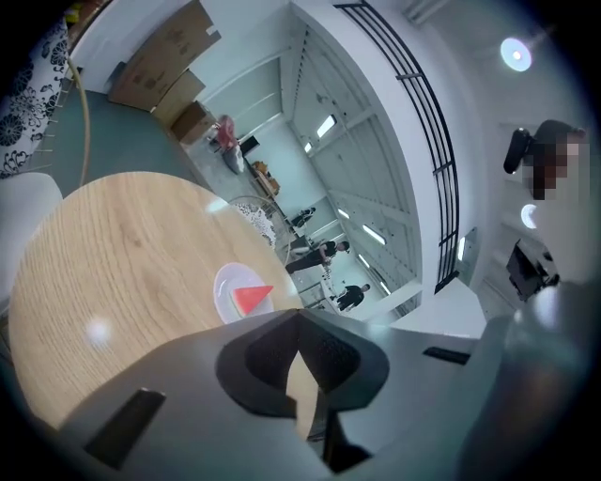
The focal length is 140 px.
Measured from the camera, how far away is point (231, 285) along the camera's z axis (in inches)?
8.83

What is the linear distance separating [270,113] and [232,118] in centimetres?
167.5

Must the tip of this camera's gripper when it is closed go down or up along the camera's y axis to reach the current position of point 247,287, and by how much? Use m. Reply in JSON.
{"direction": "down", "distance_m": 0.038}

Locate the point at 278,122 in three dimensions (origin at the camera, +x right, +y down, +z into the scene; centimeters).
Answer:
(-66.2, -410.8, 407.8)

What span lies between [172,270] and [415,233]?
8.985 ft

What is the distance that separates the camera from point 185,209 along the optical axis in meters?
0.214

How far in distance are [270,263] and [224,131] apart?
4.023 meters

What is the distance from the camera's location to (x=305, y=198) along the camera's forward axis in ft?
17.122

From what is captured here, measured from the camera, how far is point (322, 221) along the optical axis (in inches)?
208.24

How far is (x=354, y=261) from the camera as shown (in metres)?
4.805

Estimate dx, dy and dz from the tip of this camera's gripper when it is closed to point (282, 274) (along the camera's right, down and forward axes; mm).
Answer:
(-56, 55, 328)

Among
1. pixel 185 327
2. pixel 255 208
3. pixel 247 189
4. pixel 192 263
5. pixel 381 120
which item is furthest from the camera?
pixel 247 189

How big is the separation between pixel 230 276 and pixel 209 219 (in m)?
0.130

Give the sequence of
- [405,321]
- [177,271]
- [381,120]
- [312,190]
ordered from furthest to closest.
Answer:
[312,190] → [405,321] → [381,120] → [177,271]

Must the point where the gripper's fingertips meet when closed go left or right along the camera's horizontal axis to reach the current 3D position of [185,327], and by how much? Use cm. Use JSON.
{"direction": "left", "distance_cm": 13.3}

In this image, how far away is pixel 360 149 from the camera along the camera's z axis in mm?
2401

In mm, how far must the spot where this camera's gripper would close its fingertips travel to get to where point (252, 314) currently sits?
166

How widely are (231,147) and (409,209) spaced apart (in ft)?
13.719

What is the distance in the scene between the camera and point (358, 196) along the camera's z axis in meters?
3.680

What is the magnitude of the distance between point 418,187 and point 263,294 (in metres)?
2.238

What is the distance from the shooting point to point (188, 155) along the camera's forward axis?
1.775 metres

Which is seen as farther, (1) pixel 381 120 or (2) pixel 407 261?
(2) pixel 407 261

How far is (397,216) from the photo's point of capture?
2412 mm

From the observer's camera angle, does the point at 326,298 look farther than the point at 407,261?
No

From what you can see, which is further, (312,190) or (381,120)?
(312,190)

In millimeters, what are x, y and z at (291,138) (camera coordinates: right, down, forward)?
(-205, -3544, 4304)

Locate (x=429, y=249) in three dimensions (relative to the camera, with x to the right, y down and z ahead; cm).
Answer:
(230.3, 15.7, 194.5)
